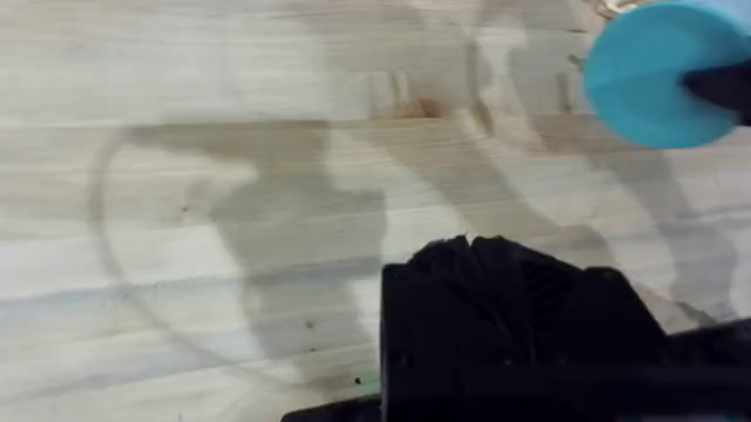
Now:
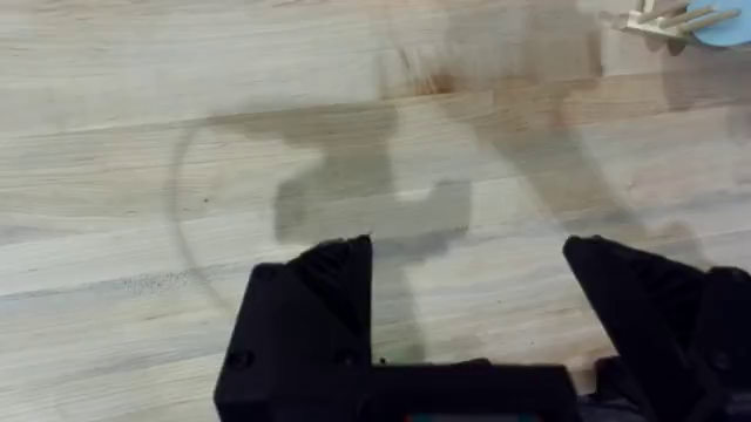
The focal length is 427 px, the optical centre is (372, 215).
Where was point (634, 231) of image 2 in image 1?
[593, 258]
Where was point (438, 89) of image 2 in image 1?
[425, 113]
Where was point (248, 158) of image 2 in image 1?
[231, 169]
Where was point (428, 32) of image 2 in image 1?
[418, 58]
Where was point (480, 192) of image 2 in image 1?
[458, 215]
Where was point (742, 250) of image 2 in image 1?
[681, 278]
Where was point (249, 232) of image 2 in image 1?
[226, 246]
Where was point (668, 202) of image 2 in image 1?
[622, 232]
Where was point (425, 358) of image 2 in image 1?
hidden
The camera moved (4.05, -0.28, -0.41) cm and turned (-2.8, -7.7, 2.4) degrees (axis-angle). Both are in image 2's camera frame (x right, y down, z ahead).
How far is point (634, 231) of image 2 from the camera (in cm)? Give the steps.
In image 1: (593, 258)
Lens distortion: small
With the camera's turn undone = (593, 258) rotated by (2.8, 7.7, -2.4) degrees = (672, 228)
Parallax in x = 672 - 634 = 38 px
Pixels from centre = 672 - 372 = 300 px
Depth = (focal length * move right - pixels from centre * move ahead) / parallax = (427 * 4.05 - 300 * (-0.41)) / 38 = (1729.35 - (-123)) / 38 = 1852.35 / 38 = 48.7 cm
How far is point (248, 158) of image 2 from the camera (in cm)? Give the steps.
In image 1: (231, 169)
Lens distortion: small
With the camera's turn undone = (231, 169) rotated by (2.8, 7.7, -2.4) degrees = (289, 154)
Parallax in x = 289 - 248 = 41 px
Pixels from centre = 289 - 372 = -83 px
Depth = (focal length * move right - pixels from centre * move ahead) / parallax = (427 * 4.05 - (-83) * (-0.41)) / 41 = (1729.35 - 34.03) / 41 = 1695.32 / 41 = 41.3 cm
